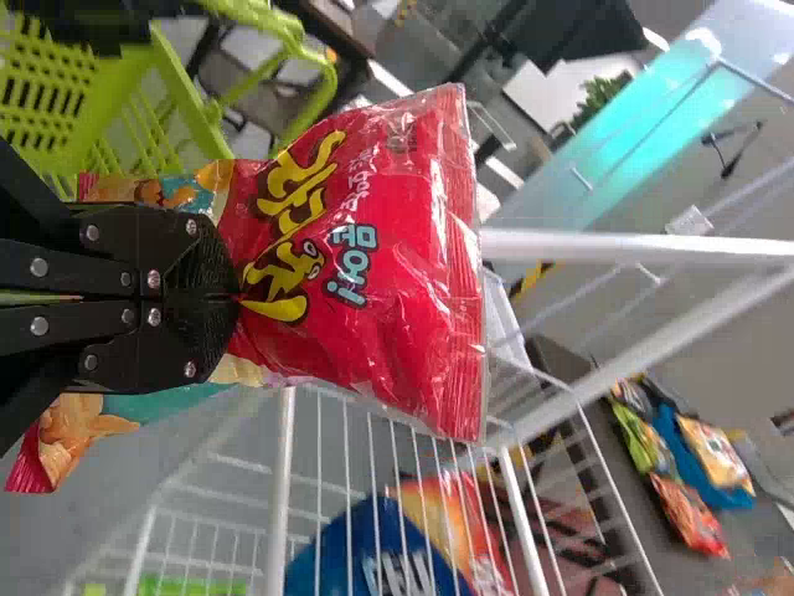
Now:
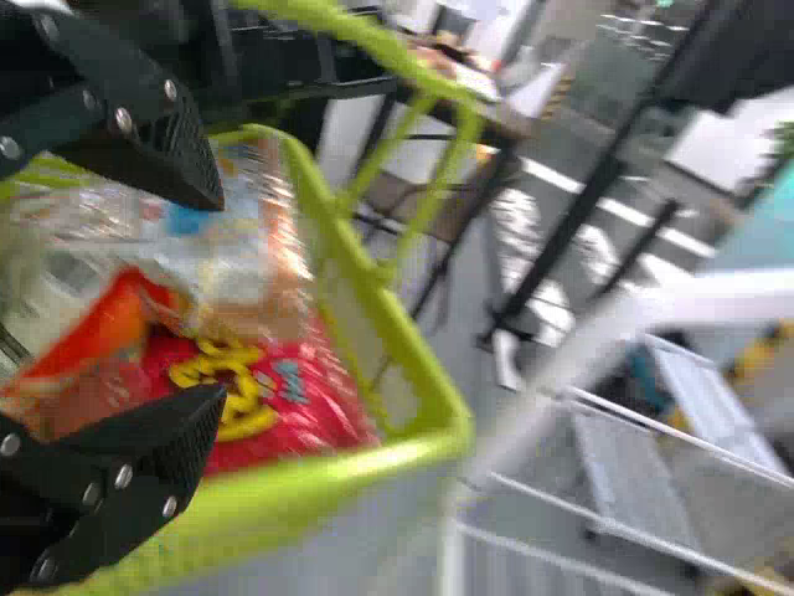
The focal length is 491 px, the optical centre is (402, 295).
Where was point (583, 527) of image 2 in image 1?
hidden
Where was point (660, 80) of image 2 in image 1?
[503, 18]
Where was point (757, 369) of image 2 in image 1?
[532, 287]
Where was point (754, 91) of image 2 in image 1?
[569, 54]
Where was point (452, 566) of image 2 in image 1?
[285, 400]
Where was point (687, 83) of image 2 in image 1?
[521, 33]
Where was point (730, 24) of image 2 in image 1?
out of view
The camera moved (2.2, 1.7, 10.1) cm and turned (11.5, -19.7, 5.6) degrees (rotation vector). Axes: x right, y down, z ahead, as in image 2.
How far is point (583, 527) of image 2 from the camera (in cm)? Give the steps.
Same point in image 1: hidden, so can't triangulate
Depth by eye ≈ 157.7 cm
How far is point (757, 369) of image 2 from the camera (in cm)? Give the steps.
Same point in image 1: (532, 287)
Lens distortion: small
Corrected for the turn = (532, 287) rotated by (-11.5, 19.7, -5.6) degrees = (748, 370)
Shift in x = 748 − 757 = -9 px, too small to triangulate
Depth by eye ≈ 166.4 cm
